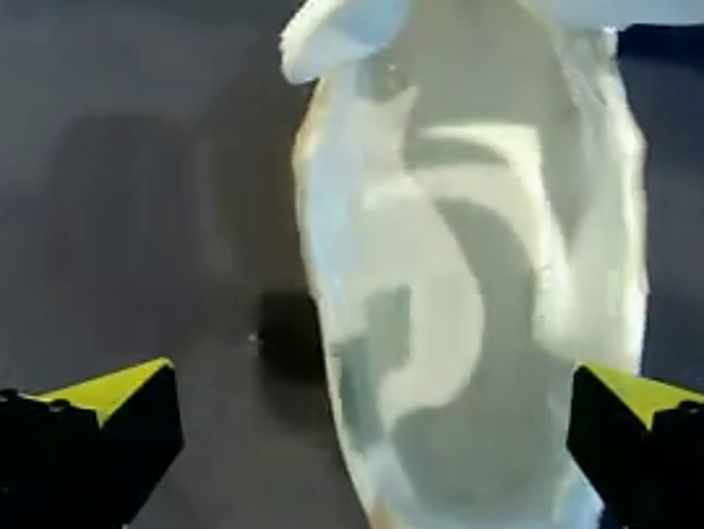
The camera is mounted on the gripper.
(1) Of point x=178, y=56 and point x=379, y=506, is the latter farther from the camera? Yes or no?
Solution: no
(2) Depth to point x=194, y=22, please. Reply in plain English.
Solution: Roughly 9.6 in.
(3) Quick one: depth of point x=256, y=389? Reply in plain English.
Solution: Roughly 9.2 in.
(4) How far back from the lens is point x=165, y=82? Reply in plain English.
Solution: Maybe 9.6 in.
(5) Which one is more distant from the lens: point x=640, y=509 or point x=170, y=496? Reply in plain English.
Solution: It would be point x=170, y=496.
